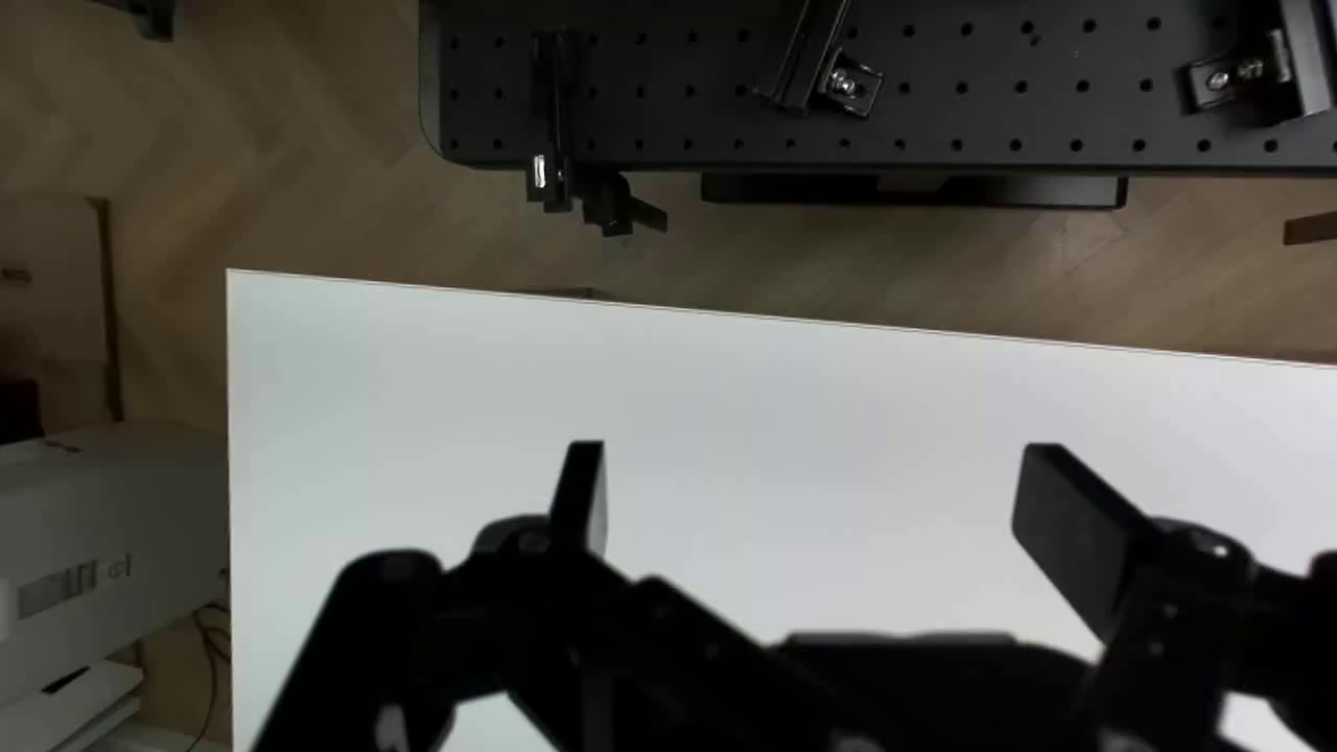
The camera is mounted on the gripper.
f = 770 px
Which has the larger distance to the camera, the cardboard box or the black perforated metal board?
the cardboard box
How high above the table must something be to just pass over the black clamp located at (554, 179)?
8.8 centimetres
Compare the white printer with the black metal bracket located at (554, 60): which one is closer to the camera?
the black metal bracket
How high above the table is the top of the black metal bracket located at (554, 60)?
8.8 centimetres
